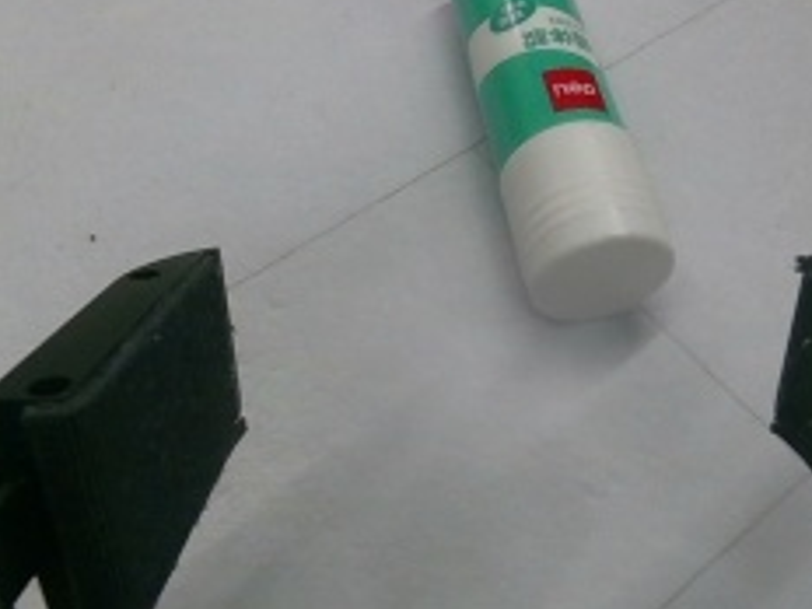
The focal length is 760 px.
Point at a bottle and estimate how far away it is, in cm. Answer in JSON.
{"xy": [589, 236], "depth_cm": 12.2}
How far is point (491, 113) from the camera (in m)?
0.14
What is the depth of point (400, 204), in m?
0.15
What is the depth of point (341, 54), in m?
0.17
